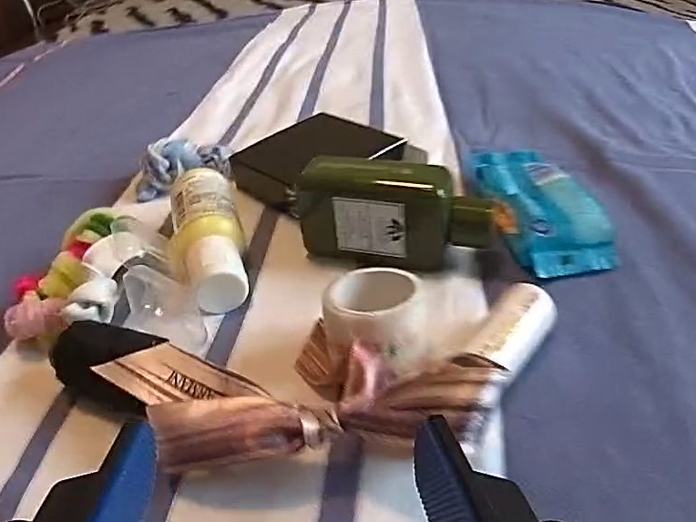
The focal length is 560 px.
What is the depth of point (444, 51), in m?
0.481
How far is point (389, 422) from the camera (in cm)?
13.7
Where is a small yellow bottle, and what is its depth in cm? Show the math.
Pixel: (208, 241)
Edges: (170, 244), (243, 237)
Size in the image = sqrt((243 - 170)^2 + (244 - 237)^2) = 73 px
Real size ≈ 3.2 cm
Distance = focal length * real size / size in the image = 560 * 3.2 / 73 = 24.5 cm
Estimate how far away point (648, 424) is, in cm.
14.3
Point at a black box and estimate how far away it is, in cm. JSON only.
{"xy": [269, 168], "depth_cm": 28.6}
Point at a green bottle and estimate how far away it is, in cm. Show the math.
Pixel: (360, 209)
Edges: (294, 206), (493, 223)
Size in the image = sqrt((493 - 294)^2 + (223 - 206)^2) = 200 px
Real size ≈ 8.2 cm
Distance = focal length * real size / size in the image = 560 * 8.2 / 200 = 23.0 cm
